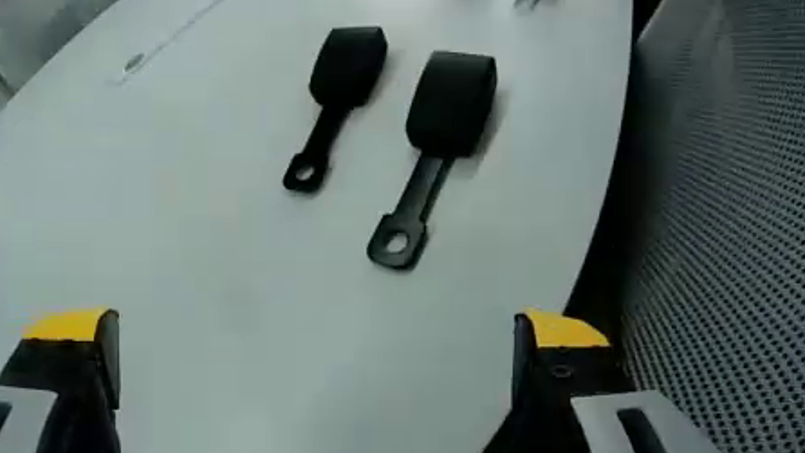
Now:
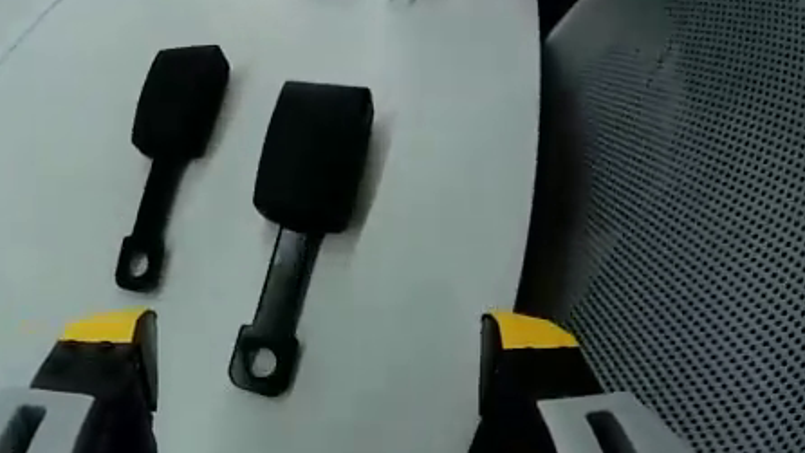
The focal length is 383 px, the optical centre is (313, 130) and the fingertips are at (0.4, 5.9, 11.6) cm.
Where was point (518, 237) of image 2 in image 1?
[599, 191]
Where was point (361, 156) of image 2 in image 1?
[487, 106]
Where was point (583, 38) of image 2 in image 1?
[663, 36]
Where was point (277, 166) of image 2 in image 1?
[425, 104]
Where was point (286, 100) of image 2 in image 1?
[433, 63]
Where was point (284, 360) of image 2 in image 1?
[413, 242]
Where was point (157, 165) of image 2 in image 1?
[327, 109]
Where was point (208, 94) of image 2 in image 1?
[376, 57]
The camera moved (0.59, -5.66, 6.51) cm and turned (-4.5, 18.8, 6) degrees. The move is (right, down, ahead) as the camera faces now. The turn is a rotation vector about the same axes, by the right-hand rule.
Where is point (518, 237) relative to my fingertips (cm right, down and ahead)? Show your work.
Same point in image 1: (599, 191)
Lens distortion: too large to triangulate
Depth by eye ≈ 16.5 cm
Right of the camera ≈ 10.2 cm
Down from the camera ≈ 5.3 cm
Offset = (right, down, depth) - fingertips = (10.2, 5.3, 16.5) - (0.4, 5.9, 11.6) = (9.8, -0.6, 4.9) cm
Between the fingers? no
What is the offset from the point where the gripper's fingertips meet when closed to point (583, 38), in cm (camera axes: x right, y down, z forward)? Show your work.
Same point in image 1: (663, 36)
Lens distortion: too large to triangulate
Depth by eye ≈ 20.5 cm
Right of the camera ≈ 18.2 cm
Down from the camera ≈ -6.2 cm
Offset = (right, down, depth) - fingertips = (18.2, -6.2, 20.5) - (0.4, 5.9, 11.6) = (17.8, -12.1, 8.9) cm
Between the fingers? no
